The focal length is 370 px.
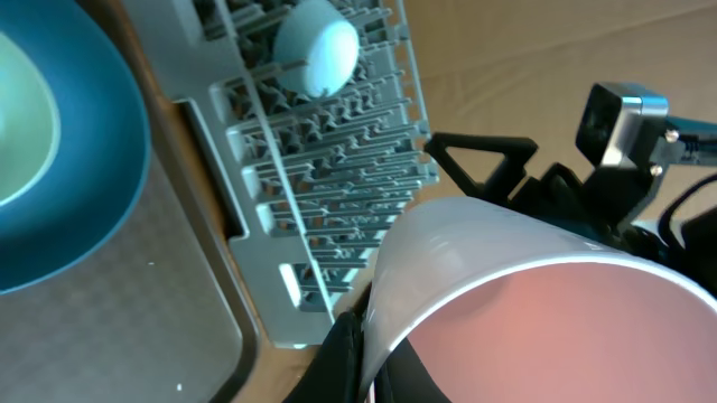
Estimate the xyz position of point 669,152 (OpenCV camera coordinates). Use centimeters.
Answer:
(16.2, -2.6, 18.9)

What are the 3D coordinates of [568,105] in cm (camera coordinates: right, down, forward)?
(43.0, -20.0, 75.0)

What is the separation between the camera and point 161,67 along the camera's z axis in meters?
0.333

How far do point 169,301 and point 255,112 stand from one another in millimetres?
191

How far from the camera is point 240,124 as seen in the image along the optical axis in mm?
333

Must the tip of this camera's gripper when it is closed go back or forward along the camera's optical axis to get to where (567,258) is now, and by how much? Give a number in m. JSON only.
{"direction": "back", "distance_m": 0.028}

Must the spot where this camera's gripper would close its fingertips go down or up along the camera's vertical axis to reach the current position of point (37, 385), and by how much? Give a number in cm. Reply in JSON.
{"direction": "down", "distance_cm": 9.2}

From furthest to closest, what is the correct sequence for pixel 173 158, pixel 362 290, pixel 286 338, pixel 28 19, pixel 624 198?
pixel 362 290 → pixel 286 338 → pixel 173 158 → pixel 28 19 → pixel 624 198

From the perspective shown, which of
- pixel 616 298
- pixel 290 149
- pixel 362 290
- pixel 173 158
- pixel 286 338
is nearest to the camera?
pixel 616 298

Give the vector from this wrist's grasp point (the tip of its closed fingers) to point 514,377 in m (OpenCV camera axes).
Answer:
(0.051, 0.024, 0.023)

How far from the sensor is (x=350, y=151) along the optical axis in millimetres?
632

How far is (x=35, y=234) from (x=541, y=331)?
304 millimetres

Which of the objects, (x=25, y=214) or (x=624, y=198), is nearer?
(x=624, y=198)

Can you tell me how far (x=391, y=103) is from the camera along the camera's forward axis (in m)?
0.705

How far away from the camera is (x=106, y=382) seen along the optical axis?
283mm

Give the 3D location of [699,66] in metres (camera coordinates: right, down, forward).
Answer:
(0.609, -0.244, 0.649)

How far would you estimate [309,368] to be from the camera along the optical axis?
6.4 centimetres

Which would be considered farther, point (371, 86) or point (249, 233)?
point (371, 86)

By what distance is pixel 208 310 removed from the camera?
0.370 metres

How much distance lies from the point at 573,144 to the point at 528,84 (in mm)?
160

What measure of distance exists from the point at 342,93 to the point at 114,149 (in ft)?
1.274

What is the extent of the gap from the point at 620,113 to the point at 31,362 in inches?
15.71

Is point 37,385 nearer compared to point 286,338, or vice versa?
point 37,385

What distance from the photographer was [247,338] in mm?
406

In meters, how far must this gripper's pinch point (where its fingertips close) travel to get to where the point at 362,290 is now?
0.586

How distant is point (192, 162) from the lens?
14.45 inches

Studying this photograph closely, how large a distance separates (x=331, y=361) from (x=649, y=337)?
0.087 m
